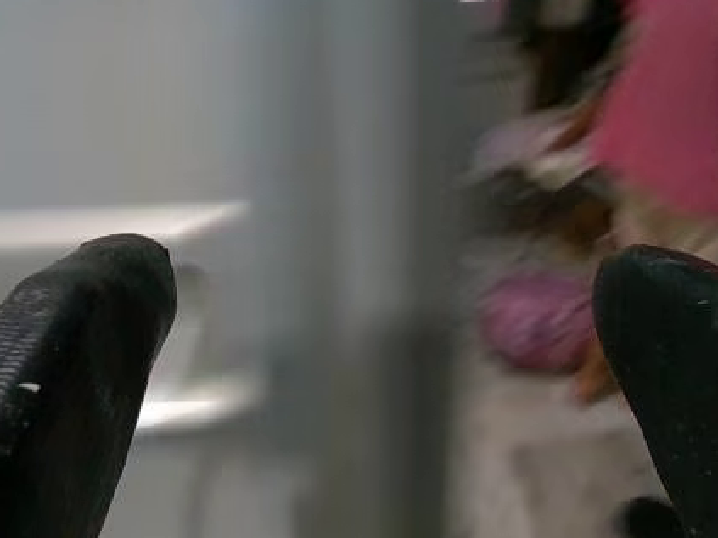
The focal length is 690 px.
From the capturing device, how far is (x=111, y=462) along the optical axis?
0.080 meters

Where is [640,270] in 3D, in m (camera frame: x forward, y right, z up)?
(0.092, 0.038, 0.000)

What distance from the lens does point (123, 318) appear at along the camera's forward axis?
0.080 meters

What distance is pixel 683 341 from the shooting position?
0.082 meters

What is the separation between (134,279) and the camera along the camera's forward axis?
0.283 feet

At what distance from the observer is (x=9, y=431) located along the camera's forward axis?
59mm

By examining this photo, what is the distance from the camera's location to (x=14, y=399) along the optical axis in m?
0.060

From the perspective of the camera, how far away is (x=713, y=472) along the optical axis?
0.251 feet

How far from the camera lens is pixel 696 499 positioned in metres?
0.079

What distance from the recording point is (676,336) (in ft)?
0.273

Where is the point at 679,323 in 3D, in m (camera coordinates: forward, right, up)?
(0.083, 0.038, -0.006)
